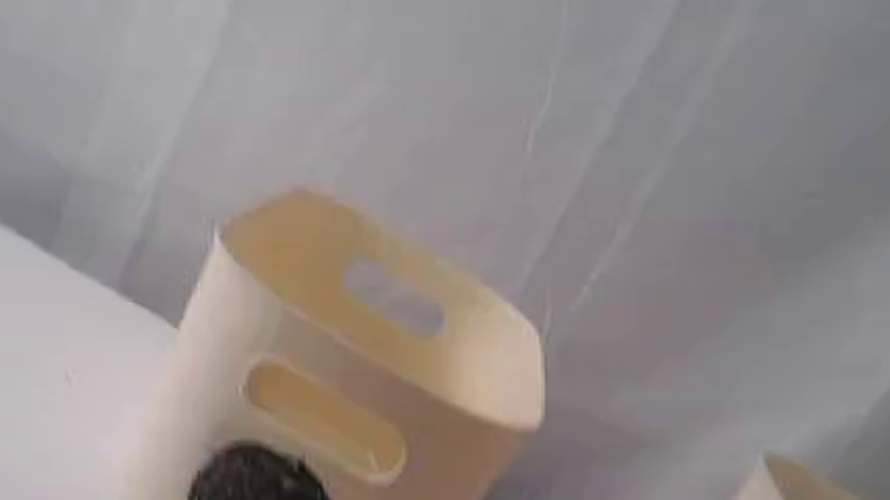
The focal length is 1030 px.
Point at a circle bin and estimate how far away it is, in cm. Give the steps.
Position in the image: (407, 417)
Edge pixels: (176, 342), (507, 460)
Size in pixels = sqrt((507 - 176)^2 + (460 - 342)^2) = 351 px
Physical size ≈ 16.4 cm
Distance = focal length * physical size / size in pixels = 1030 * 16.4 / 351 = 48.1 cm
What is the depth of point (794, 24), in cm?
66.6
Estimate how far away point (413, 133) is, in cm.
74.7
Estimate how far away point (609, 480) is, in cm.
78.8
